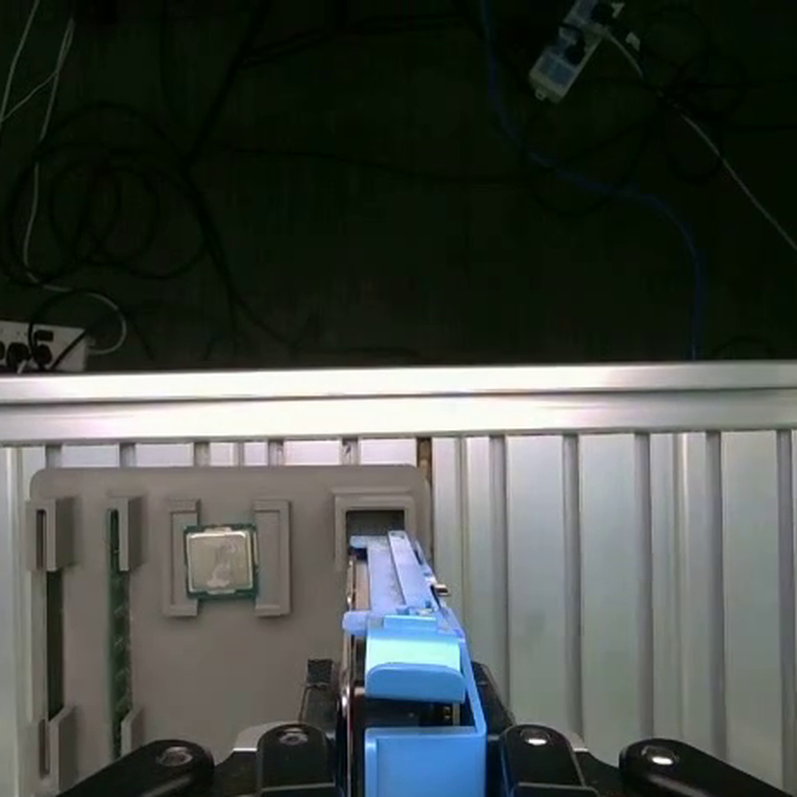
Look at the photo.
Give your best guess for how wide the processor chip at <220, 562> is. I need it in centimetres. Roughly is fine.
That'd be about 4cm.

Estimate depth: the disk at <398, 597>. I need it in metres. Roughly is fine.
It's about 0.17m away.

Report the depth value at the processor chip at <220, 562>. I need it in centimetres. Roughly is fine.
It's 35cm away.

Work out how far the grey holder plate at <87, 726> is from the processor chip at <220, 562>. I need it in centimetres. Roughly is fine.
approx 11cm

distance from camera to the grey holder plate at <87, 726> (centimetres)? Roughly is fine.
The grey holder plate at <87, 726> sits about 35cm away.

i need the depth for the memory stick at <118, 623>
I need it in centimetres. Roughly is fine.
Depth: 34cm.

